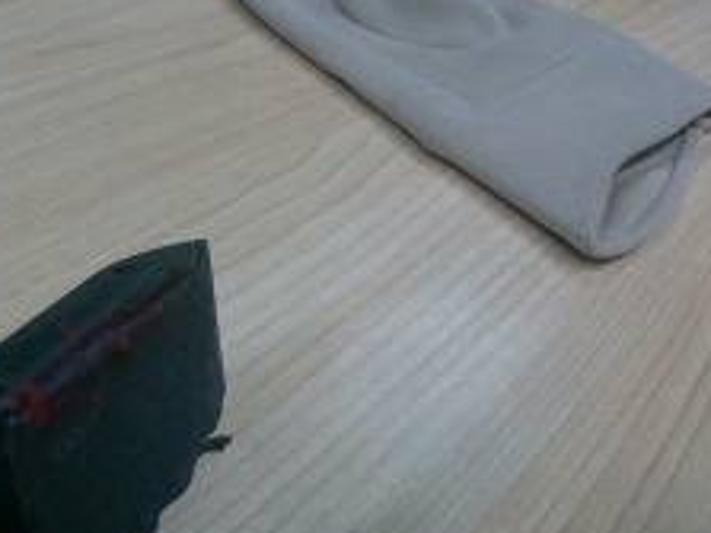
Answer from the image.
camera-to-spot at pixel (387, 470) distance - 5.1 inches.
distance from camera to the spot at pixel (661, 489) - 4.8 inches.
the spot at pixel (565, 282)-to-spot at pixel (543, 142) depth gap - 1.5 inches.
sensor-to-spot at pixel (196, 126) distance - 8.2 inches.
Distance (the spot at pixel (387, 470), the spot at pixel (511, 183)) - 3.5 inches.
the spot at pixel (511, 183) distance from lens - 7.2 inches.
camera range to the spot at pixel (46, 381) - 2.5 inches.
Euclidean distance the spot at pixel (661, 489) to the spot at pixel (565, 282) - 2.1 inches.
